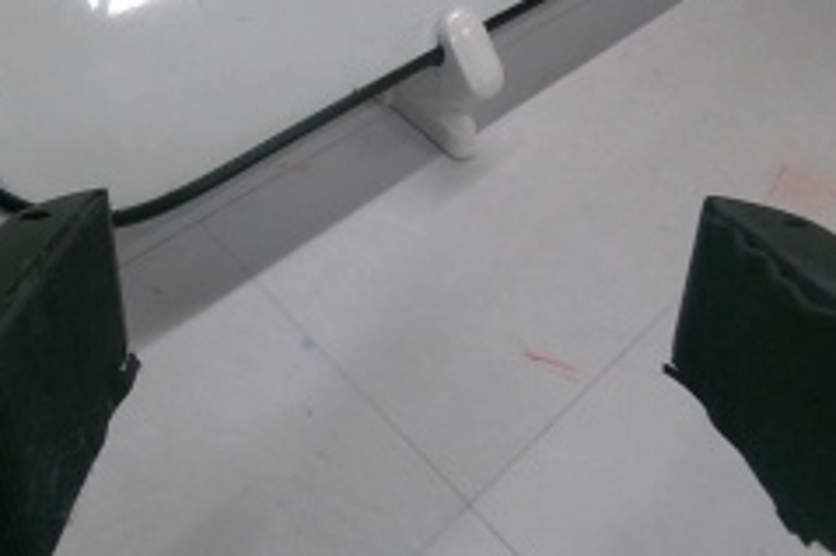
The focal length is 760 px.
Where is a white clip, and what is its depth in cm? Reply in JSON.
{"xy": [435, 96], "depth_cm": 20.0}
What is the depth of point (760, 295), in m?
0.09
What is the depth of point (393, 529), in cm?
15.3
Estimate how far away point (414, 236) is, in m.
0.20
